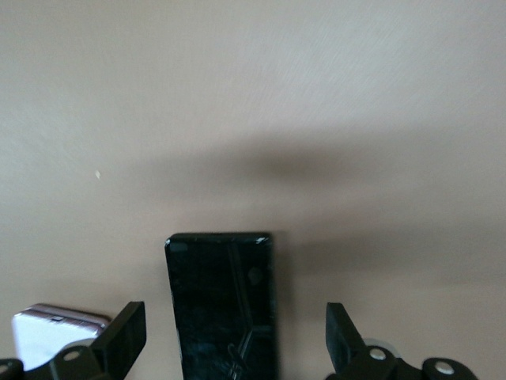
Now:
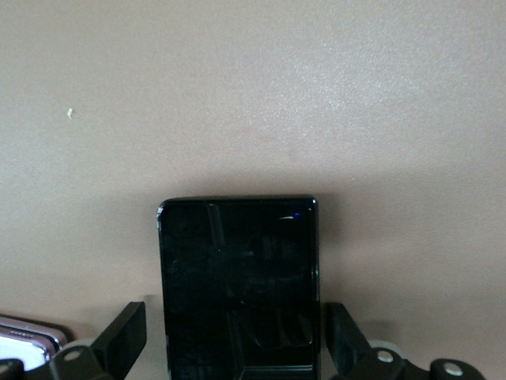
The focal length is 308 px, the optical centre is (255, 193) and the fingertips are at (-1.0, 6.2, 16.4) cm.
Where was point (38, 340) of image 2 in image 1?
[92, 326]
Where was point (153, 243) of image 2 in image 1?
[163, 263]
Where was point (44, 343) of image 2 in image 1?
[97, 327]
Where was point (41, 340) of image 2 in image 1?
[93, 326]
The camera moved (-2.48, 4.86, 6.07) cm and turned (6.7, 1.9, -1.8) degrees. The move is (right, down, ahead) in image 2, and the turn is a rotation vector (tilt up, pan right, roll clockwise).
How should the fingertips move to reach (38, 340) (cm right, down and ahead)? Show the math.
In image 1: (92, 326)
Lens distortion: small
Corrected for the turn = (92, 326) rotated by (-6.7, -1.9, 1.8) degrees = (63, 368)
Disparity in y = 368 - 340 = 28 px
Pixels from centre = 368 - 193 = 175 px
Depth = (focal length * move down - pixels from centre * move ahead) / disparity = (308 * 4.86 - 175 * 6.07) / 28 = (1496.88 - 1062.25) / 28 = 434.63 / 28 = 15.5 cm
Right of the camera ≈ -11.1 cm
Down from the camera ≈ 7.5 cm
From the fingertips = (right, down, depth) - fingertips = (-11.1, 7.5, 15.5) - (-1.0, 6.2, 16.4) = (-10.1, 1.3, -0.9) cm
Between the fingers? no
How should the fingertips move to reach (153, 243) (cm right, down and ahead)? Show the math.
In image 1: (163, 263)
Lens distortion: small
Corrected for the turn = (163, 263) rotated by (-6.7, -1.9, 1.8) degrees = (146, 300)
Disparity in y = 300 - 243 = 57 px
Pixels from centre = 300 - 193 = 107 px
Depth = (focal length * move down - pixels from centre * move ahead) / disparity = (308 * 4.86 - 107 * 6.07) / 57 = (1496.88 - 649.49) / 57 = 847.39 / 57 = 14.9 cm
Right of the camera = (x - centre x) * depth / focal length = (153 - 255) * 14.9 / 308 = -4.9 cm
Down from the camera = (y - centre y) * depth / focal length = (243 - 193) * 14.9 / 308 = 2.4 cm
From the fingertips = (right, down, depth) - fingertips = (-4.9, 2.4, 14.9) - (-1.0, 6.2, 16.4) = (-3.9, -3.8, -1.5) cm
Between the fingers? no
